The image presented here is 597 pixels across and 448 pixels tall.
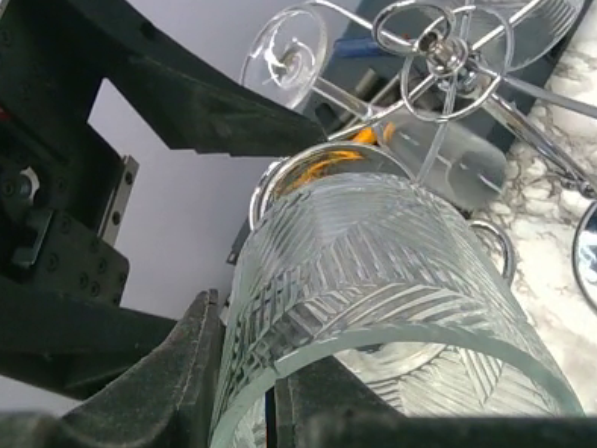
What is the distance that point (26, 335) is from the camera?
0.17 meters

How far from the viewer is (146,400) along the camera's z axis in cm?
8.1

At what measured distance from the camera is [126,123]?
2.399 ft

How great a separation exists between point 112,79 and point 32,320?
0.10m

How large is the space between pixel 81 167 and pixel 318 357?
161 millimetres

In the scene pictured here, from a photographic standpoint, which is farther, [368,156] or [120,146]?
[120,146]

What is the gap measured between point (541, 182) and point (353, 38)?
314mm

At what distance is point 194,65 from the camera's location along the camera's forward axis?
225 millimetres

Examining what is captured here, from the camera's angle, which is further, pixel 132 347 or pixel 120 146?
pixel 120 146

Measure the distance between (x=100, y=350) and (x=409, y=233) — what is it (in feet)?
0.34

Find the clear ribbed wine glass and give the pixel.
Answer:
(396, 300)

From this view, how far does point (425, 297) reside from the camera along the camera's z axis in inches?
4.41

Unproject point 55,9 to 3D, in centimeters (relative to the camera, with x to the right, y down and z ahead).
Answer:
(-8.3, -7.3, 20.0)

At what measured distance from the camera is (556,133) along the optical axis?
581mm

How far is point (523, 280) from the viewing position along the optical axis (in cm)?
55.9

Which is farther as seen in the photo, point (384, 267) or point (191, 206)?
point (191, 206)

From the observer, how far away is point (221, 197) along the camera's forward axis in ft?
2.74

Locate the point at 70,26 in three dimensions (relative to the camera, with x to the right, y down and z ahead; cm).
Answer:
(-8.0, -7.0, 20.6)
